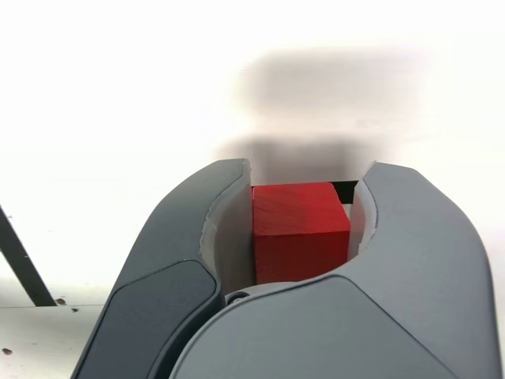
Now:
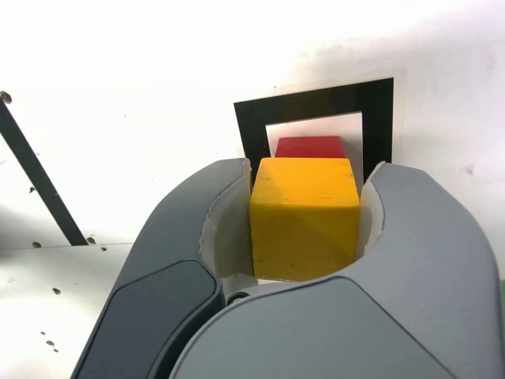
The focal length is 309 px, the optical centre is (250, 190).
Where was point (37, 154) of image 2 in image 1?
[9, 217]
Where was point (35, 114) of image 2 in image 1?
[14, 179]
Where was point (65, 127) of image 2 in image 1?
[48, 194]
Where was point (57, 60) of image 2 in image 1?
[49, 131]
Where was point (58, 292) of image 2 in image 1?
[9, 352]
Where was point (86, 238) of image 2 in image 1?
[55, 299]
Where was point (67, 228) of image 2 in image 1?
[33, 289]
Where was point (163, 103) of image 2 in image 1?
[162, 181]
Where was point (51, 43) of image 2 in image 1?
[45, 115]
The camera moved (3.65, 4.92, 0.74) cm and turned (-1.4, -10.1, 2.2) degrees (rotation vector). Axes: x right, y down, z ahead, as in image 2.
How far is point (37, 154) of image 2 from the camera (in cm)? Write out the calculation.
Match in image 1: (9, 217)
Lens distortion: small
Corrected for the turn = (9, 217) rotated by (1.4, 10.1, -2.2) degrees = (88, 214)
Disparity in y = 214 − 154 = 60 px
Pixels from centre = 214 − 190 = 24 px
Depth = (focal length × move down − pixels from centre × move ahead) / disparity = (309 × 4.92 − 24 × 0.74) / 60 = (1520.28 − 17.76) / 60 = 1502.52 / 60 = 25.0 cm
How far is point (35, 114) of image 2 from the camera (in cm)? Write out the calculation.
Match in image 1: (14, 179)
Lens distortion: small
Corrected for the turn = (14, 179) rotated by (1.4, 10.1, -2.2) degrees = (90, 180)
Disparity in y = 180 − 114 = 66 px
Pixels from centre = 180 − 190 = -10 px
Depth = (focal length × move down − pixels from centre × move ahead) / disparity = (309 × 4.92 − (-10) × 0.74) / 66 = (1520.28 − (-7.4)) / 66 = 1527.68 / 66 = 23.1 cm
